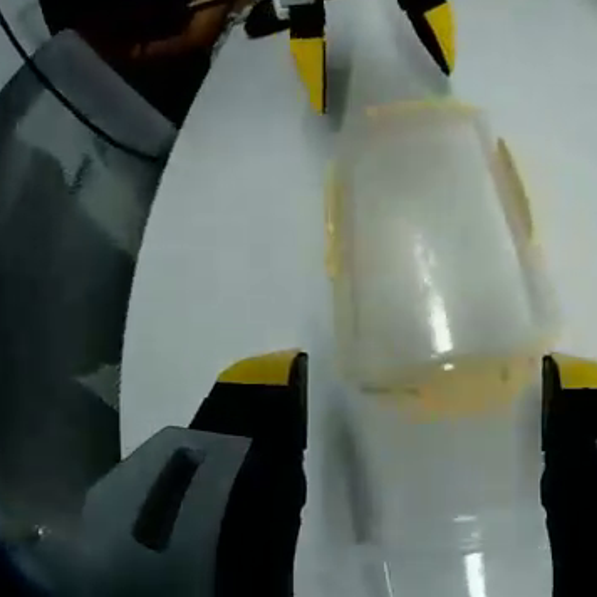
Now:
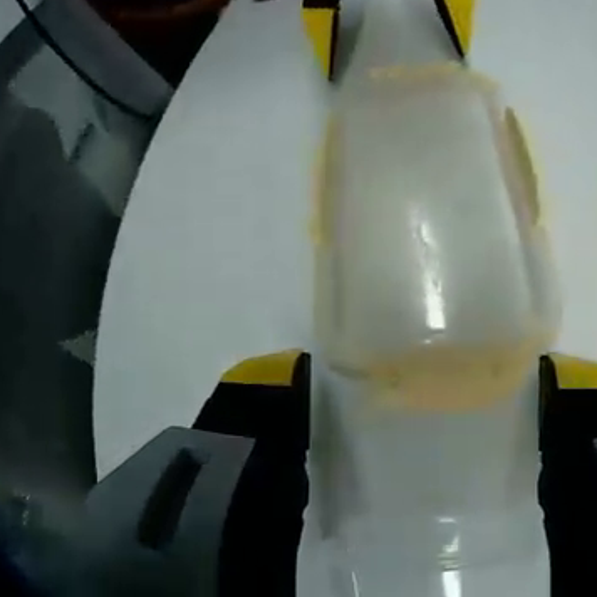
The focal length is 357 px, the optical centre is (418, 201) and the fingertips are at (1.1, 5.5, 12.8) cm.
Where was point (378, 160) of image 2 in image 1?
[379, 191]
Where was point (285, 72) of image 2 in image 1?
[282, 109]
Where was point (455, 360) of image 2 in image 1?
[463, 369]
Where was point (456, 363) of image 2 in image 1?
[464, 371]
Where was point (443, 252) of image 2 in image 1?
[446, 273]
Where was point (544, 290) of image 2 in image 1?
[542, 302]
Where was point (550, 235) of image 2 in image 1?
[545, 252]
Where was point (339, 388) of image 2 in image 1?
[356, 401]
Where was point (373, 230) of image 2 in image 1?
[380, 258]
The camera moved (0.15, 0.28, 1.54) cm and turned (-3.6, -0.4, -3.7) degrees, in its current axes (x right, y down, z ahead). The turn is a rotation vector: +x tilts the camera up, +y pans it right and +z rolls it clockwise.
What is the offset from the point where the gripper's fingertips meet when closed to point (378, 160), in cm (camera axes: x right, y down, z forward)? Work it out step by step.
Same point in image 1: (379, 191)
Lens distortion: small
Corrected for the turn = (379, 191) rotated by (3.6, 0.4, 3.7) degrees = (383, 166)
Shift in y = 166 - 160 = 6 px, too small to triangulate
Depth: about 20.0 cm
Right of the camera = (x - centre x) * depth / focal length = (378 - 418) * 20.0 / 357 = -2.2 cm
Down from the camera = (y - centre y) * depth / focal length = (160 - 201) * 20.0 / 357 = -2.3 cm
From the fingertips = (right, down, depth) - fingertips = (-2.2, -2.3, 20.0) - (1.1, 5.5, 12.8) = (-3.3, -7.8, 7.2) cm
If I closed now, would that point be between the fingertips? no
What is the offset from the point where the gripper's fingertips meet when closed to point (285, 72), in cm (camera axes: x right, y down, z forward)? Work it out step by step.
Same point in image 1: (282, 109)
Lens distortion: too large to triangulate
Depth: about 25.4 cm
Right of the camera: about -10.4 cm
Down from the camera: about -10.1 cm
From the fingertips = (right, down, depth) - fingertips = (-10.4, -10.1, 25.4) - (1.1, 5.5, 12.8) = (-11.5, -15.6, 12.6) cm
If I closed now, would that point be between the fingertips? no
